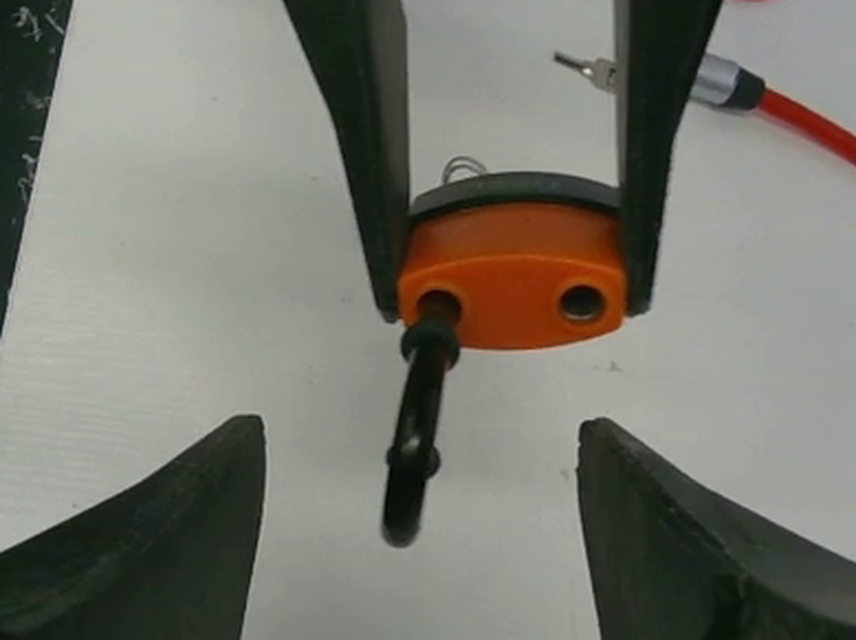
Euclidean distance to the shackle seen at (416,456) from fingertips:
1.8 centimetres
